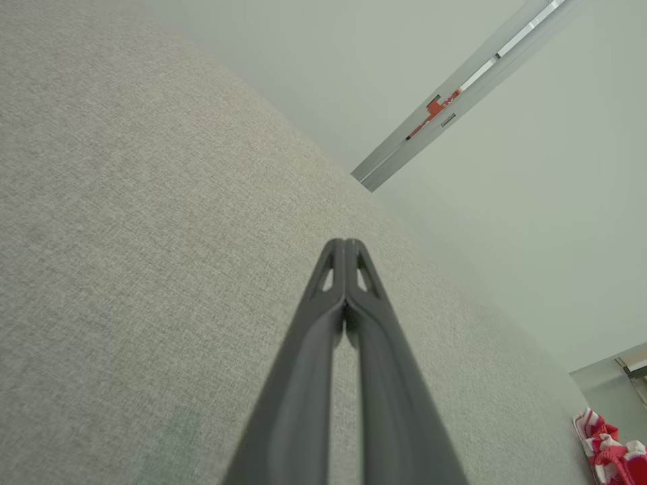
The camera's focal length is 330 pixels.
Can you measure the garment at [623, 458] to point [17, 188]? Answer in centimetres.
about 64.9 cm

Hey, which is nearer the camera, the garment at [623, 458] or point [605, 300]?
the garment at [623, 458]

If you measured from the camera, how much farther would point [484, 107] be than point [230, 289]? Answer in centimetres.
about 44.8 cm

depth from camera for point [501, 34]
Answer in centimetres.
about 58.3 cm

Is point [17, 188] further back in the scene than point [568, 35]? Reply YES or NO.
NO

